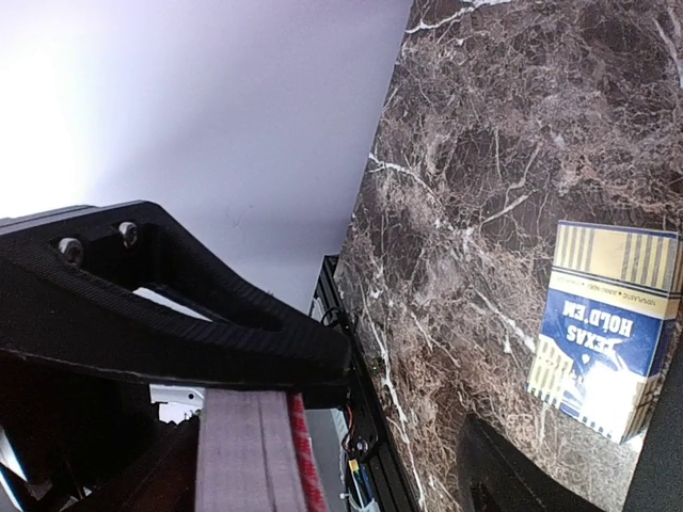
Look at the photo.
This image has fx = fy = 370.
Input: How far from the camera would you say the spot at pixel x=350, y=84 is?
Output: 43.7 centimeters
Input: Tell me how far into the scene the spot at pixel x=607, y=410 sits, measured from the camera.
Output: 11.6 centimeters
Input: Report the depth value at the spot at pixel x=330, y=81.
Output: 43.0 centimeters
Input: Calculate the distance from the spot at pixel x=83, y=250 to the spot at pixel x=607, y=410.
Output: 19.2 centimeters
Input: Depth of the spot at pixel x=606, y=294 from the viewer?
Output: 12.7 centimeters
Input: Relative to the camera, is the spot at pixel x=403, y=138 farther off than the spot at pixel x=83, y=250? Write 1 for yes and 0 for no.
Output: 1
Input: Range to the spot at pixel x=328, y=84?
Output: 43.1 centimeters
Input: Can you measure the spot at pixel x=350, y=84 to the spot at pixel x=606, y=294?
Output: 40.2 centimeters
